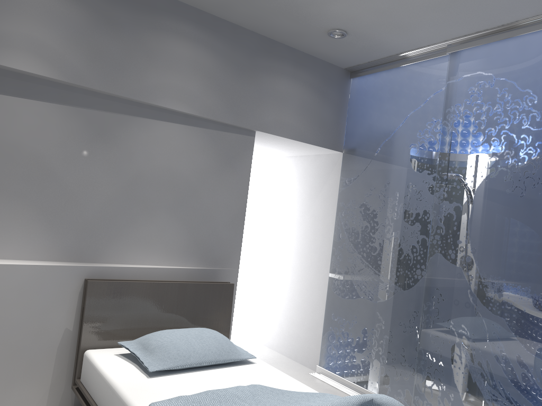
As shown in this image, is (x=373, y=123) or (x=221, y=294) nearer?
(x=221, y=294)

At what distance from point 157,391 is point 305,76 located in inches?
108

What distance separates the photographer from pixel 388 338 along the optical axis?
360cm

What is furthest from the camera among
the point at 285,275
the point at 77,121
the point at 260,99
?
the point at 285,275

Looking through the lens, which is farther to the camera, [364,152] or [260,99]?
[364,152]

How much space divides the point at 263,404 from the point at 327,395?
0.40 metres

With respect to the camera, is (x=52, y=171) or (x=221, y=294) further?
(x=221, y=294)

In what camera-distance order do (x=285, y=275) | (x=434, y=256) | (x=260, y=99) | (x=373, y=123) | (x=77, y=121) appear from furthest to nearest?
1. (x=285, y=275)
2. (x=373, y=123)
3. (x=260, y=99)
4. (x=434, y=256)
5. (x=77, y=121)

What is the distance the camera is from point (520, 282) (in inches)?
111

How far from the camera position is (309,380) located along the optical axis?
3.99 metres

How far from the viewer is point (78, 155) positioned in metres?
2.97

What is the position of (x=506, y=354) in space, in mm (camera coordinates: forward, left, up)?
(2840, -1423, -921)

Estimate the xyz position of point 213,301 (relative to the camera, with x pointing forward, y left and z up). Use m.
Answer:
(3.31, 0.41, -0.70)

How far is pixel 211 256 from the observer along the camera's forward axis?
3543mm

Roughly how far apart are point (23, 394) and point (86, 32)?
218cm

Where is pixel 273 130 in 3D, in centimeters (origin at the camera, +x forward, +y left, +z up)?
(379, -2, 59)

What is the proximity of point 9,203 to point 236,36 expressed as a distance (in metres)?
1.96

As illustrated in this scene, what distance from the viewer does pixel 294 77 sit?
3.90 m

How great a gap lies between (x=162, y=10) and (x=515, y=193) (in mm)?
2589

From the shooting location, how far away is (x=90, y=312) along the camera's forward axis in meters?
2.83

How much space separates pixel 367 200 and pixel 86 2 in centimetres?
252

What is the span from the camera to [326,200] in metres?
4.38

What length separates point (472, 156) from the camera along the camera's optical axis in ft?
10.4
